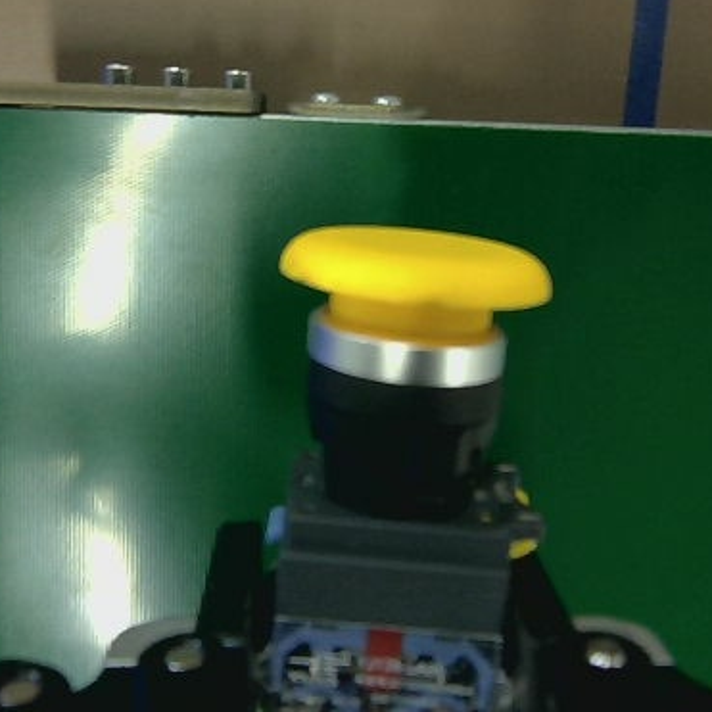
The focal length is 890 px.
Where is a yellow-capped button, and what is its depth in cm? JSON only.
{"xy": [409, 284], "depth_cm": 12.2}
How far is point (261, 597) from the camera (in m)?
0.130
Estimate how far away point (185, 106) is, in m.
0.207
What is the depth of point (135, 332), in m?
0.216
